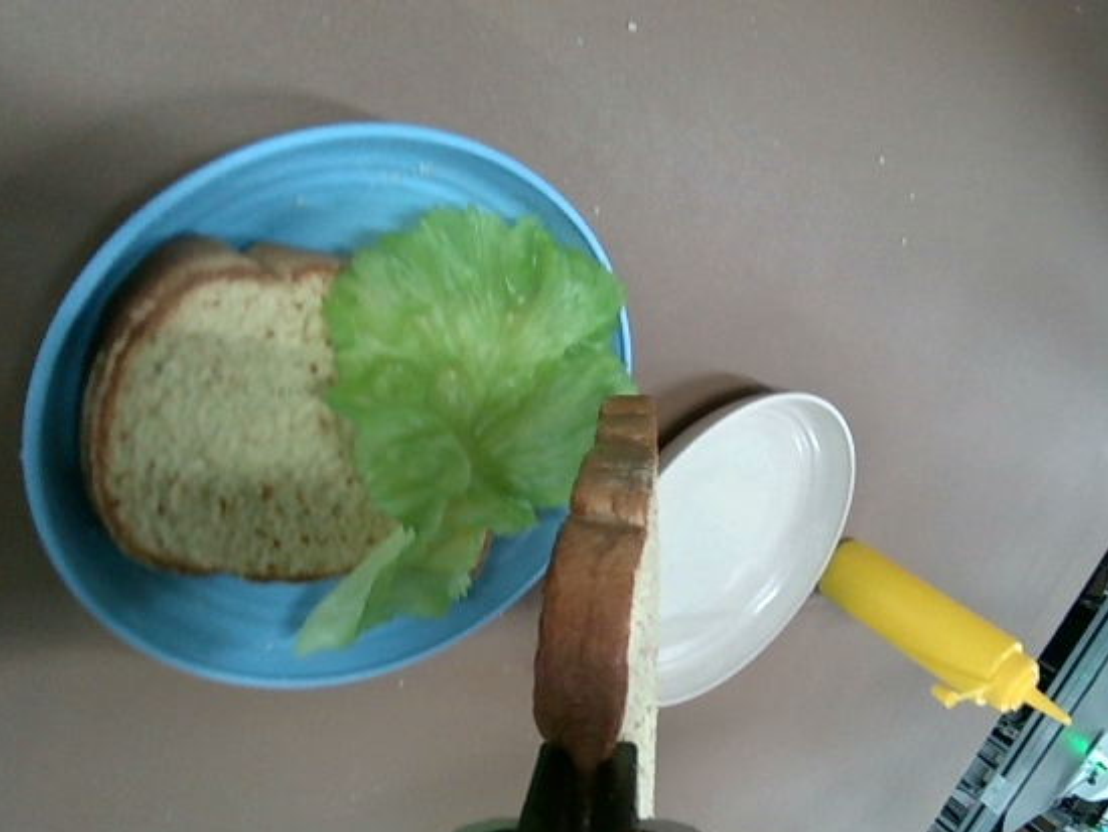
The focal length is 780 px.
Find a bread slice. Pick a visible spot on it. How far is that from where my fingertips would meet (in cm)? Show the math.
Where the fingertips would meet: at (586, 787), depth: about 16.4 cm
Bread slice: at (218, 464), depth: about 23.4 cm
Forward = object depth - fingertip depth = 23.4 - 16.4 = 7.0 cm
Right of the fingertips: about -11.5 cm
Down from the fingertips: about -7.1 cm
Distance = sqrt(forward^2 + right^2 + down^2) = sqrt(7.0^2 + (-11.5)^2 + (-7.1)^2) = 15.2 cm
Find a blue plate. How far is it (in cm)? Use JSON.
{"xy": [335, 186], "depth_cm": 23.4}
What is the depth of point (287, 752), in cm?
33.9
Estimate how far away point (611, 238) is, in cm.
32.2
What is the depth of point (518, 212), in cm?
27.2
